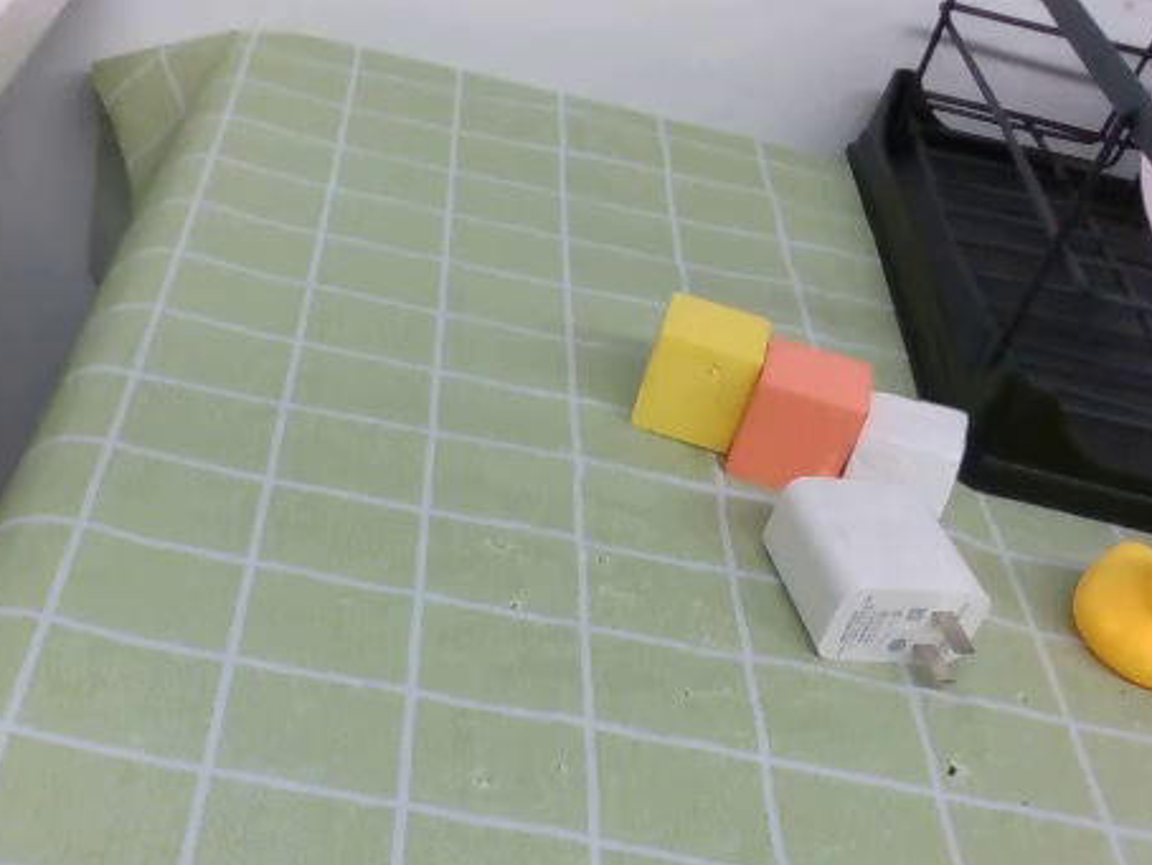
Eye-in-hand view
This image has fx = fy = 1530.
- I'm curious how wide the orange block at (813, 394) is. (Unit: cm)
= 3.6
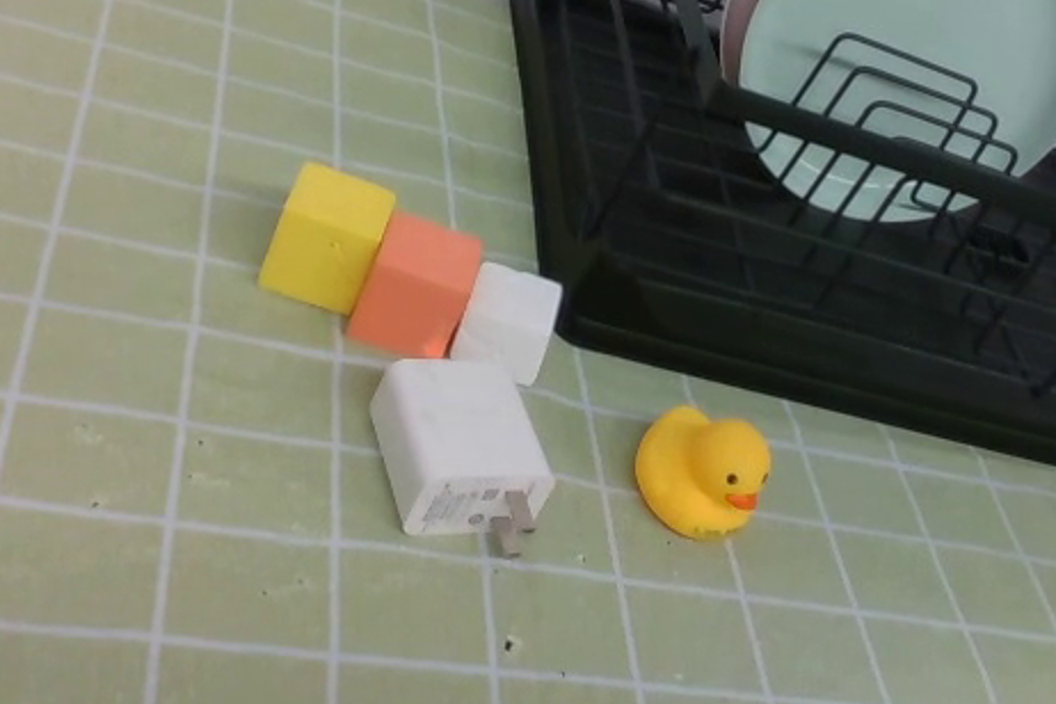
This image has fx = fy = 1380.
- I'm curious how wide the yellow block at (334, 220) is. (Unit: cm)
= 3.5
